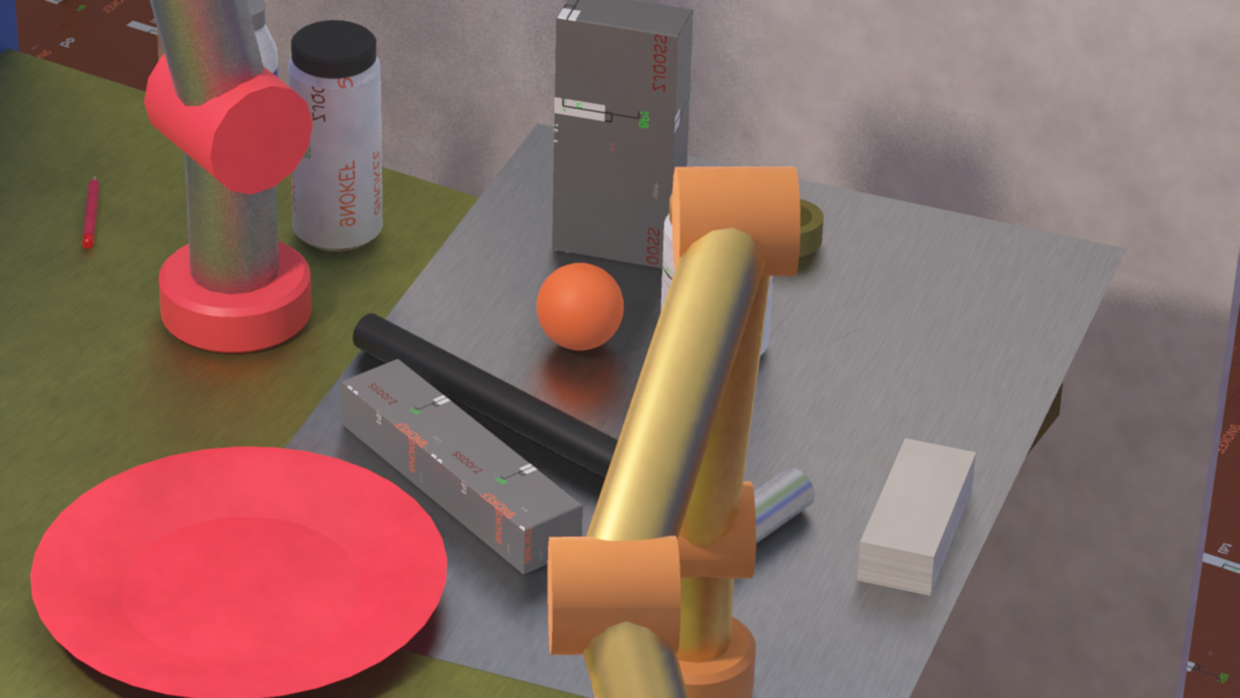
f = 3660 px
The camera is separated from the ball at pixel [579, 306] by 7.7 feet.
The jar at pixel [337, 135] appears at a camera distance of 8.0 feet.
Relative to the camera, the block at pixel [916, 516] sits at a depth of 7.2 feet.
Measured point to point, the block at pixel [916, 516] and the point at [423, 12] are 2.8 feet apart.
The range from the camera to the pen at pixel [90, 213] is 8.2 feet.
